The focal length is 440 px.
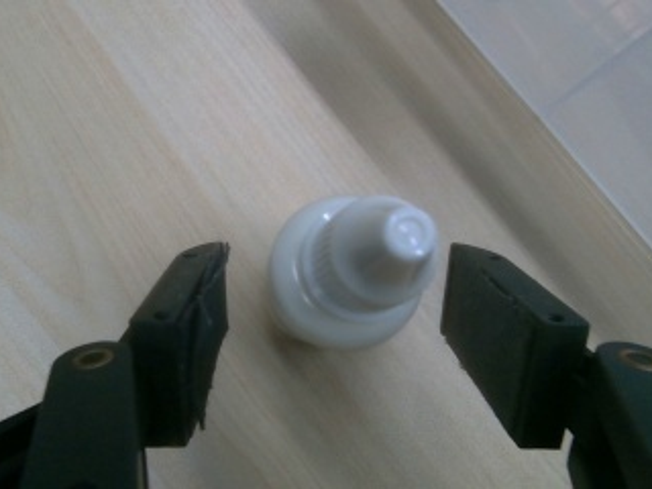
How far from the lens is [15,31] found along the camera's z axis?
0.436 feet

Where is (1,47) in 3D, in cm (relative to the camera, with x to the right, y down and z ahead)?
(-10.2, -6.2, 13.1)

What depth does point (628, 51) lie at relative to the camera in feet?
0.56

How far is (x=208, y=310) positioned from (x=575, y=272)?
126mm

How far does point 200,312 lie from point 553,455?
0.390ft

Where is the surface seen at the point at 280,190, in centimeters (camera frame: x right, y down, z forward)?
(-1.5, -1.7, 13.9)

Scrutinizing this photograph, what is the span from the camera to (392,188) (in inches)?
5.73

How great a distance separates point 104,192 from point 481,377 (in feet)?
0.37

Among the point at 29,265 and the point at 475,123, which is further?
the point at 475,123

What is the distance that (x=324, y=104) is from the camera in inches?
5.76

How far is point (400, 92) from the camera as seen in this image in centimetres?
15.2

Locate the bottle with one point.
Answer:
[357,274]

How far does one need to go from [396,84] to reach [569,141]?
6.4cm

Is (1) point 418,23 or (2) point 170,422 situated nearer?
(2) point 170,422

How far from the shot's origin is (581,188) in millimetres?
157

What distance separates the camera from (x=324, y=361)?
0.436ft

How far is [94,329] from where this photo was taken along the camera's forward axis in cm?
12.3

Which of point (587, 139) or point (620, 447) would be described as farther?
point (587, 139)
